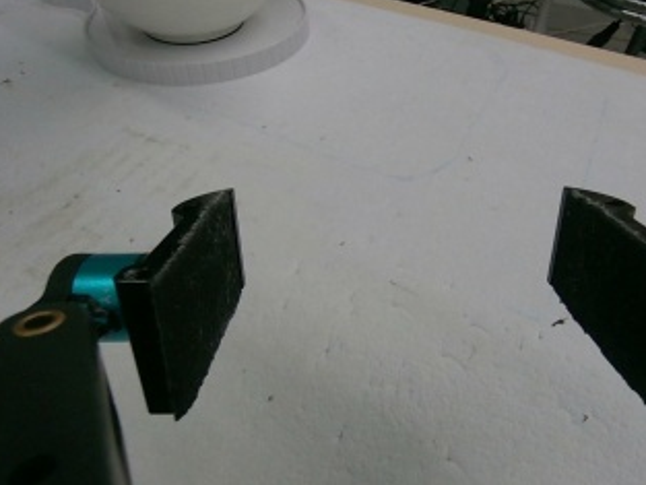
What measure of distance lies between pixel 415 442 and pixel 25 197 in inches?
8.92

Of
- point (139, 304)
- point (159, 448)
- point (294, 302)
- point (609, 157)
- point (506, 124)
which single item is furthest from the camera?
point (506, 124)

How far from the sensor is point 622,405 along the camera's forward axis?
156mm

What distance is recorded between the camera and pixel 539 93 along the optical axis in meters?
0.29

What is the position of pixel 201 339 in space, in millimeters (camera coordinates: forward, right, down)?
(90, -24, 19)

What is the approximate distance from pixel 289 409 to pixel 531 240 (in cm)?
13.7

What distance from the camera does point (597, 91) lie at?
0.969ft

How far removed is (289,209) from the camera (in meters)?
0.23

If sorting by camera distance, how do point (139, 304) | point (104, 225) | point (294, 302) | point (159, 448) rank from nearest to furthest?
1. point (139, 304)
2. point (159, 448)
3. point (294, 302)
4. point (104, 225)

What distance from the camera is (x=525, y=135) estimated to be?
10.44 inches

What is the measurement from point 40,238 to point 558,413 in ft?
0.78

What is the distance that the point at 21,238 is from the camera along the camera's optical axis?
0.23m

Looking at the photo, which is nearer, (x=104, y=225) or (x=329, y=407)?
(x=329, y=407)

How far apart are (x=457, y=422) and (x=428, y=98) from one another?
0.21 m

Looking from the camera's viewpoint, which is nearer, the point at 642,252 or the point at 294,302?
the point at 642,252

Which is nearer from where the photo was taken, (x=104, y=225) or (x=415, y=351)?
(x=415, y=351)

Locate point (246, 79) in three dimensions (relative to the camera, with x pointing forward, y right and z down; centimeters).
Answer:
(31.8, -5.3, -11.4)

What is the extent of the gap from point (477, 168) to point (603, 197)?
159mm

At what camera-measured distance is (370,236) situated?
8.51 inches

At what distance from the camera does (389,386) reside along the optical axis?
0.17 meters

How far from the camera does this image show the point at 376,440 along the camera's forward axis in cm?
15.4

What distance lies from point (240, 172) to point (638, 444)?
216mm

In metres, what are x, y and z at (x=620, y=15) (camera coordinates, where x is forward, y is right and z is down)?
(0.776, 0.548, -0.420)
